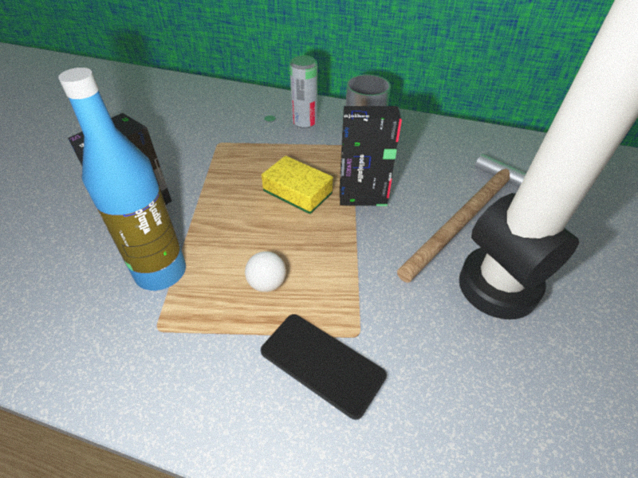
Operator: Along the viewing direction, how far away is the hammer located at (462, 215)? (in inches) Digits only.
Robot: 26.7
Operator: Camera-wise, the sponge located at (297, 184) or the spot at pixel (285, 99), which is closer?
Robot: sponge located at (297, 184)
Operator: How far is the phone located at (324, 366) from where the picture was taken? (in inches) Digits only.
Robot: 20.4
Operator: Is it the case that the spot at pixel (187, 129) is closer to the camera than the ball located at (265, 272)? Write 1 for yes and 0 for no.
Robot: 0
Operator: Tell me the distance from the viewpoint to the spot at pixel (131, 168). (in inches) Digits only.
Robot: 18.5
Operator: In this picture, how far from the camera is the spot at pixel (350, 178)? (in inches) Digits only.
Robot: 26.8
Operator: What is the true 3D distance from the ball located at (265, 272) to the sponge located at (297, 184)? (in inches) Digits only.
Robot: 7.8
